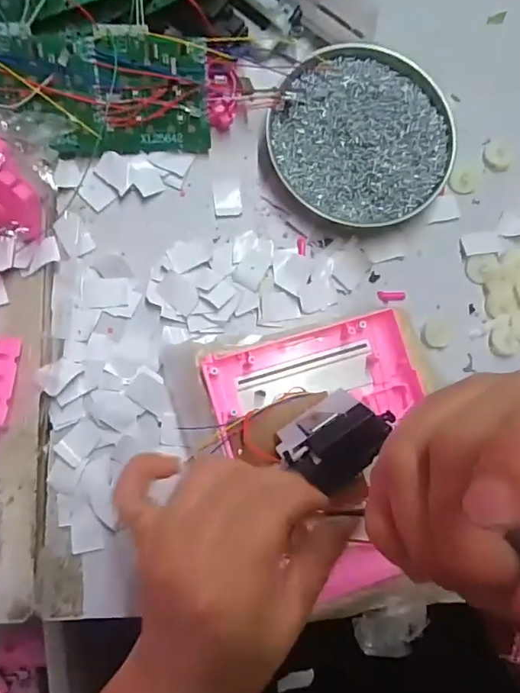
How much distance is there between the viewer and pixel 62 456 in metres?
0.33

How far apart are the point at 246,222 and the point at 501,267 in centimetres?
19.6

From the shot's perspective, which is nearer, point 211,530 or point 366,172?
point 211,530

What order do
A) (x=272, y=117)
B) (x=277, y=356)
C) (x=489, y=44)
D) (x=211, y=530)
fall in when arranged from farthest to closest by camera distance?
1. (x=489, y=44)
2. (x=272, y=117)
3. (x=277, y=356)
4. (x=211, y=530)

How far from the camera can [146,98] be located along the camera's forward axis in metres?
0.35

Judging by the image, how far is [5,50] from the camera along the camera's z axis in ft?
1.08

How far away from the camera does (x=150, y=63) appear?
1.126 ft

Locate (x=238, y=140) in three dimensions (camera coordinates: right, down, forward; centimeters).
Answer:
(-1.6, -15.5, 38.5)

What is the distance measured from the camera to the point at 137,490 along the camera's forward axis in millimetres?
236

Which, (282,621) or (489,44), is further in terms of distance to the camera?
(489,44)

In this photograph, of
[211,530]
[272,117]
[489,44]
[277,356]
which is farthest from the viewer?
[489,44]

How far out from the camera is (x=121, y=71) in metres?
0.34

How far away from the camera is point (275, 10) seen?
1.204ft

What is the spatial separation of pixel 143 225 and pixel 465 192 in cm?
24.8

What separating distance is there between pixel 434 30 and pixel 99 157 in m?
0.28

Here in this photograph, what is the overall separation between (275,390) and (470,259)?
187 millimetres

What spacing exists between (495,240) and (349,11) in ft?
0.65

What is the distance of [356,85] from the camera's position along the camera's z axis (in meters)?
0.37

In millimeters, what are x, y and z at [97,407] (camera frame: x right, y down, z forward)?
(-111, 42, 337)

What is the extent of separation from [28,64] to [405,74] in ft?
0.88

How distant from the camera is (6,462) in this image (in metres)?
0.32

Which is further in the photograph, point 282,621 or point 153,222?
point 153,222

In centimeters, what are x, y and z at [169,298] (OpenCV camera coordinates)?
(-6.4, -3.4, 35.3)
